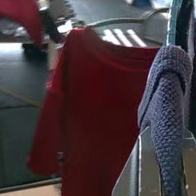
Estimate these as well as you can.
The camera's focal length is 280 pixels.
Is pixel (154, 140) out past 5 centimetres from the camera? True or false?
True.

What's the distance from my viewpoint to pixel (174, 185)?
7.3 centimetres.

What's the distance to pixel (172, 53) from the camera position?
10.2 centimetres.

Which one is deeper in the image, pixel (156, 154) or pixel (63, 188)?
Pixel (63, 188).

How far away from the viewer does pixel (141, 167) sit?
7.6 centimetres.

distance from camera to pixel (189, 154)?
7.8 centimetres.

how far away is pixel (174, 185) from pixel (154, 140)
1.6 centimetres.

